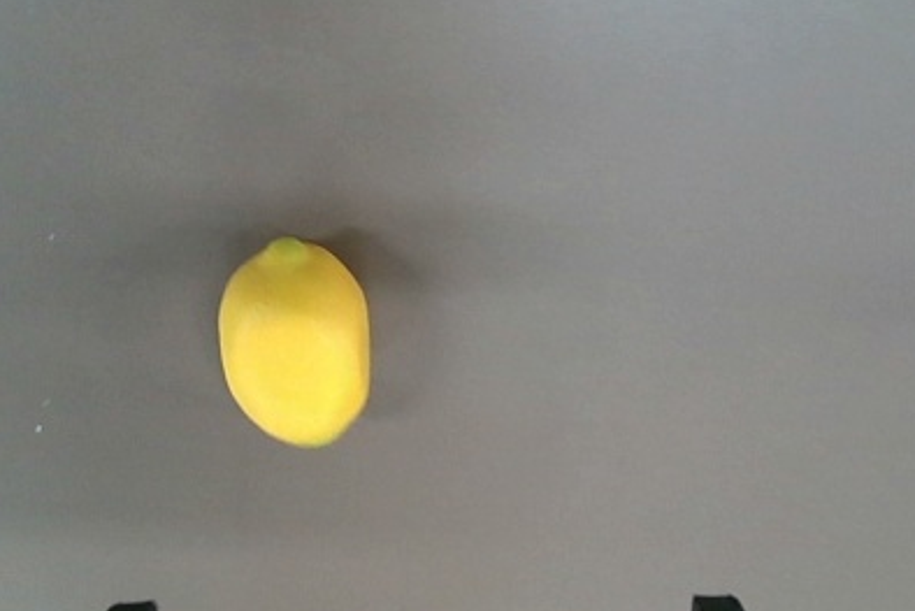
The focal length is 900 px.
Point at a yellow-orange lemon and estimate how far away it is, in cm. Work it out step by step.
Location: (298, 342)
Opposite edges: (294, 238), (294, 444)
Span in the image = 444 - 238 = 206 px
Actual span ≈ 8.8 cm
Depth = focal length × actual span / span in the image = 900 × 8.8 / 206 = 38.4 cm
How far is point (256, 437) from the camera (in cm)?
43.1
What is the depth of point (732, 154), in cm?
38.3
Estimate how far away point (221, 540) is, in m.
0.453
